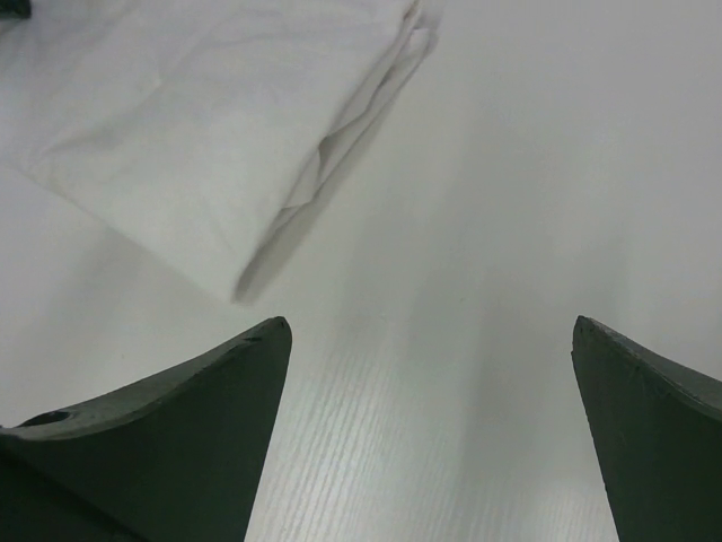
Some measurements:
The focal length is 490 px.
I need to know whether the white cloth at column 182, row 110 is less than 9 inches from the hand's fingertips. nope
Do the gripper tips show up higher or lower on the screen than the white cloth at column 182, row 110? lower
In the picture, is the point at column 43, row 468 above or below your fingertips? below
